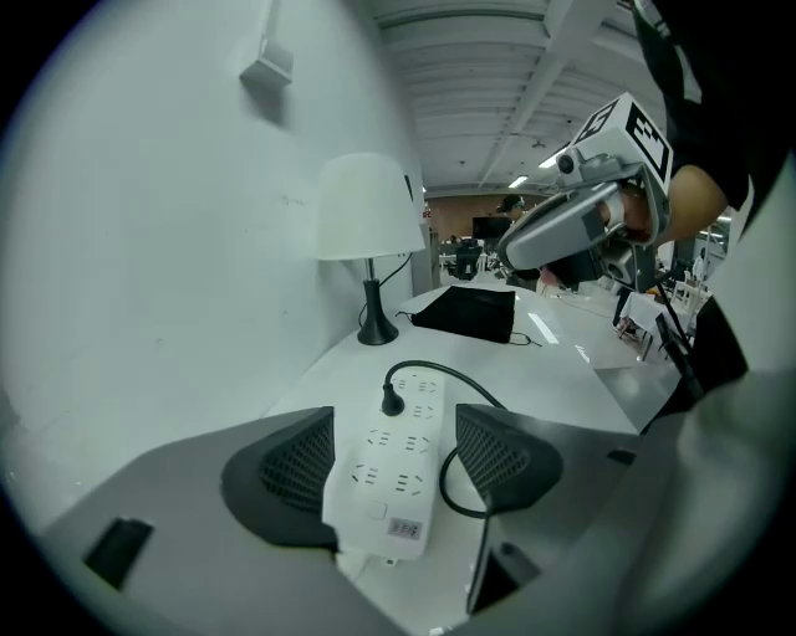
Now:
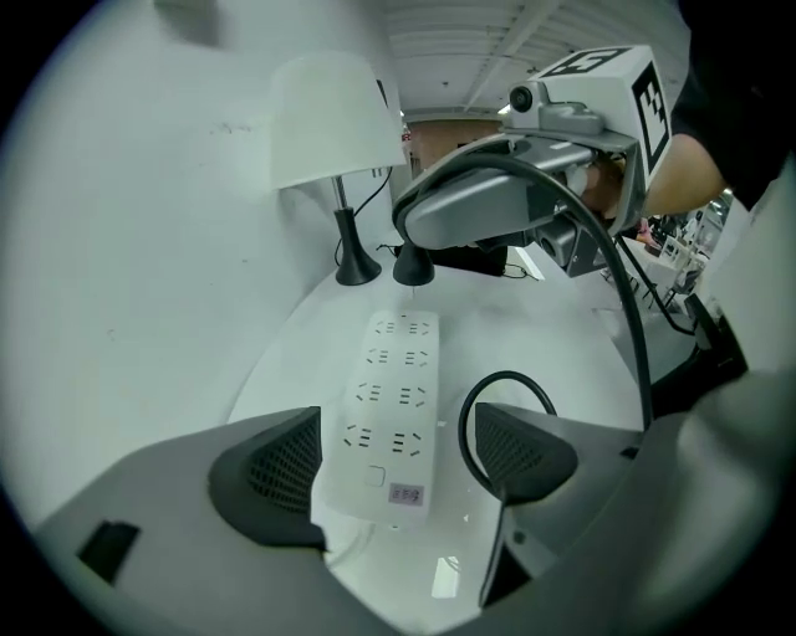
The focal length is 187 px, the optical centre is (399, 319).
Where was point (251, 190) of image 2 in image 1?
[298, 256]
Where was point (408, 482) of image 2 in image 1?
[408, 518]
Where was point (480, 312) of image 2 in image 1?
[485, 375]
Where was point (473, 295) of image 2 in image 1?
[479, 359]
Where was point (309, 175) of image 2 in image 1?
[347, 254]
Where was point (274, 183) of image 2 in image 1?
[318, 254]
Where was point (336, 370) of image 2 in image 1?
[350, 418]
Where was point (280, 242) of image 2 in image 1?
[315, 301]
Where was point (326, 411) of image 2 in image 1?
[337, 452]
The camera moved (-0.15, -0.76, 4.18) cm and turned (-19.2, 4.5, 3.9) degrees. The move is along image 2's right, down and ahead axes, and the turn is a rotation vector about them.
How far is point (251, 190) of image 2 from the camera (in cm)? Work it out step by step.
In image 1: (298, 256)
Lens distortion: too large to triangulate
Depth by eye ≈ 19.8 cm
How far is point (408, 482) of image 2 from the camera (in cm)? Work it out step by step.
In image 1: (408, 518)
Lens distortion: too large to triangulate
Depth by eye ≈ 11.6 cm
